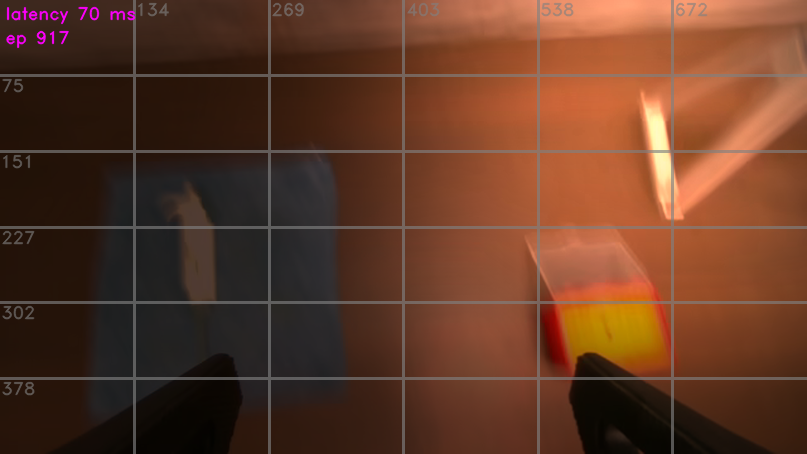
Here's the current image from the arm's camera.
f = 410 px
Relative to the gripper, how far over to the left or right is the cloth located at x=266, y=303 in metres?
left 0.180 m
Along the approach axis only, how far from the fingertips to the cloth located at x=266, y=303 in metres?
0.327 m
